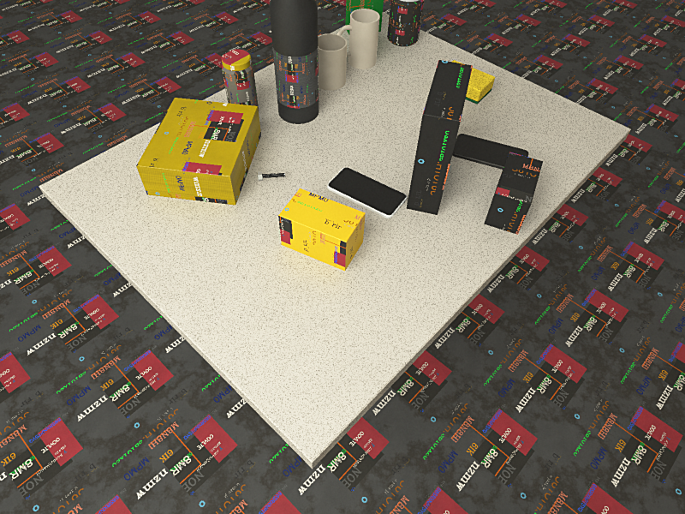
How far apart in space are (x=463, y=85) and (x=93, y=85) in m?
1.904

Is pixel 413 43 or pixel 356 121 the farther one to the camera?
pixel 413 43

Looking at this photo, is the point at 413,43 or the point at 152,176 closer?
the point at 152,176

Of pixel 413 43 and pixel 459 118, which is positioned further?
pixel 413 43

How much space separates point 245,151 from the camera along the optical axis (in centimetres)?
97.6

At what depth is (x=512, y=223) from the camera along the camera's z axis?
2.999 ft

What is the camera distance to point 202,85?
7.316ft

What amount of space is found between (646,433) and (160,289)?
125.0 centimetres

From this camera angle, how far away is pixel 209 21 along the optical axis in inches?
100.59

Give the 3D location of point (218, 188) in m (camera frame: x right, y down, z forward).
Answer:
(-0.220, -0.121, 0.929)

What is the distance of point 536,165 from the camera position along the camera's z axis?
92.7cm

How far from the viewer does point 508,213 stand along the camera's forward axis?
90.2 centimetres

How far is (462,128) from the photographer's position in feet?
3.649

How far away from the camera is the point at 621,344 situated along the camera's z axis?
150.0 cm

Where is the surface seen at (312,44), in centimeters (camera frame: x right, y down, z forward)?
(-5.7, -40.0, 98.2)

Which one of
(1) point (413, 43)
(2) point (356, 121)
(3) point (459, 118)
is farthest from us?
(1) point (413, 43)

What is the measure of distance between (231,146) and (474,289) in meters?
0.497

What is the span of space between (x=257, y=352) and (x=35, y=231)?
130.1cm

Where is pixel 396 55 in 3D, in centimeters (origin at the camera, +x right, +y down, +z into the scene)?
(13.3, -49.5, 128.1)

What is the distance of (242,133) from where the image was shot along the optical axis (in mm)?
972

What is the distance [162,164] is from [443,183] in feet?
1.612

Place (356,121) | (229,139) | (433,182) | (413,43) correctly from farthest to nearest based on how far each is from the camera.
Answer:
(413,43)
(356,121)
(229,139)
(433,182)

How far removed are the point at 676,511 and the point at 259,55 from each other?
7.335 feet
